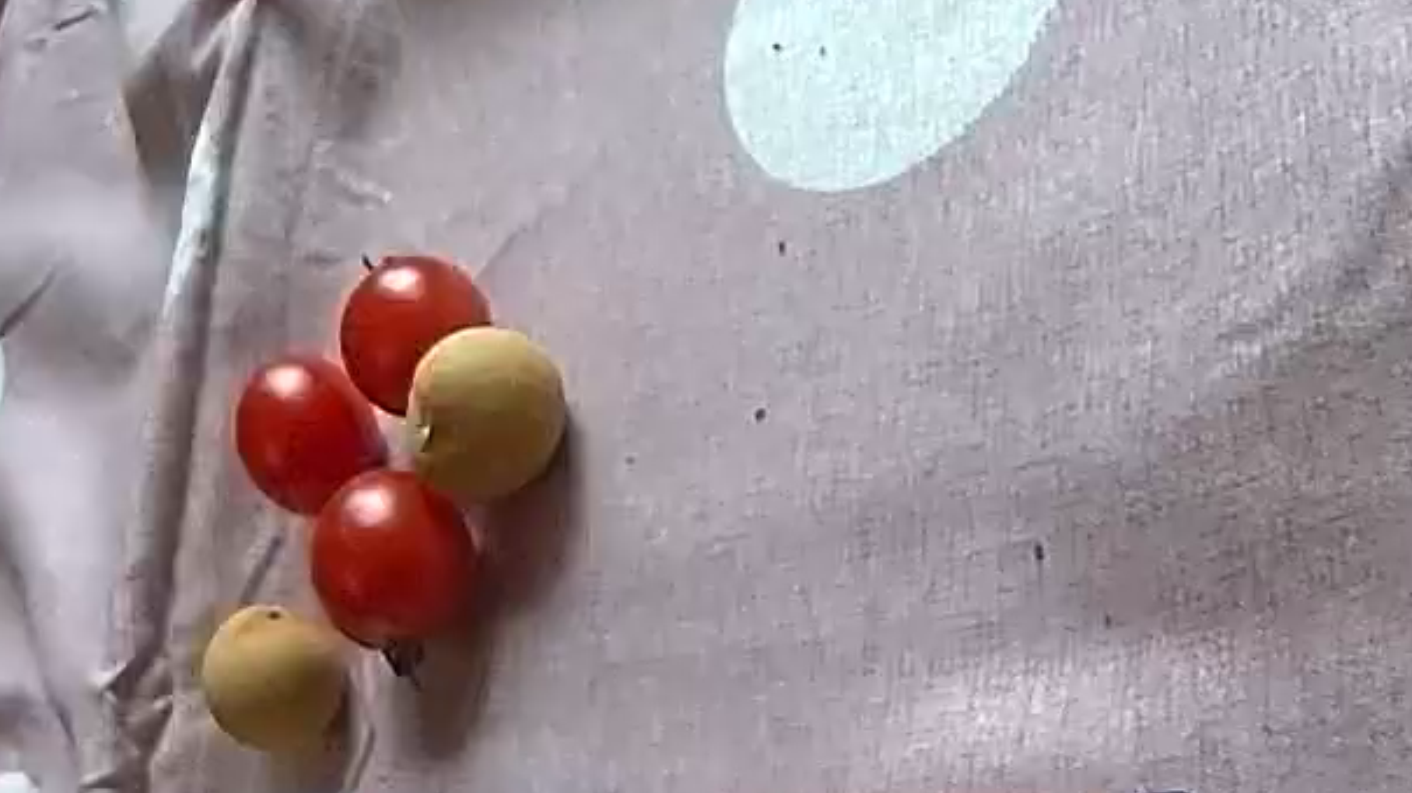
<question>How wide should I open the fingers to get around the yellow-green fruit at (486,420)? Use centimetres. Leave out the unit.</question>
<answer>2.4</answer>
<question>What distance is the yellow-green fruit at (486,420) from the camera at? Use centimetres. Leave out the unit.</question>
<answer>21.4</answer>
